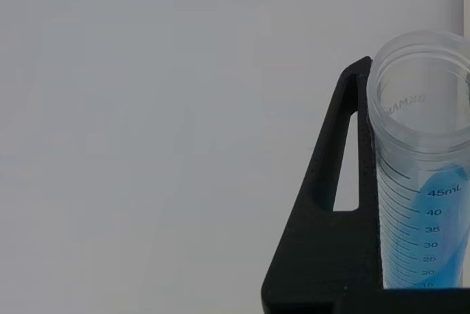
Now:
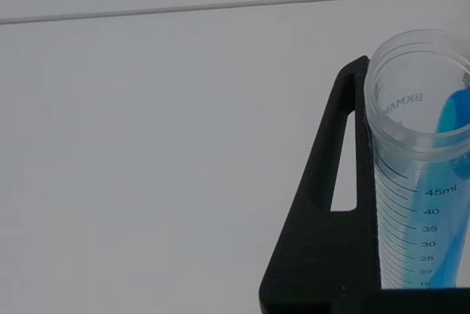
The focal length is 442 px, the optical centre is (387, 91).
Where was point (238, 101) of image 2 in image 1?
[196, 11]
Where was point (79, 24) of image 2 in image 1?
out of view
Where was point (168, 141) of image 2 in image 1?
[110, 31]
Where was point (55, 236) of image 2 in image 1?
out of view
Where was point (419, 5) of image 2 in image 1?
out of view
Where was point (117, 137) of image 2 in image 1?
[53, 11]
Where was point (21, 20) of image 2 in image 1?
out of view
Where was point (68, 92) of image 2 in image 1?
out of view
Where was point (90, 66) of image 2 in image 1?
out of view
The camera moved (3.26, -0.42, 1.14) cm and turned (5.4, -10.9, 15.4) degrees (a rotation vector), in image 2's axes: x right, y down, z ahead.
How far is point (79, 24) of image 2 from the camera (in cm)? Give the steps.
In image 1: out of view, so can't triangulate
Depth by eye ≈ 37.1 cm
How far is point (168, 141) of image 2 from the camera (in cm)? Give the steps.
In image 1: (110, 31)
Lens distortion: small
Without the rotation = (110, 31) rotated by (-5.4, 10.9, -15.4) degrees = (215, 134)
Disparity in x = 215 − 168 = 47 px
Pixels from centre = 215 − 387 = -172 px
Depth = (focal length × move right − pixels from centre × move ahead) ÷ disparity = (442 × 3.26 − (-172) × 1.14) ÷ 47 = (1440.92 − (-196.08)) ÷ 47 = 1637 ÷ 47 = 34.8 cm
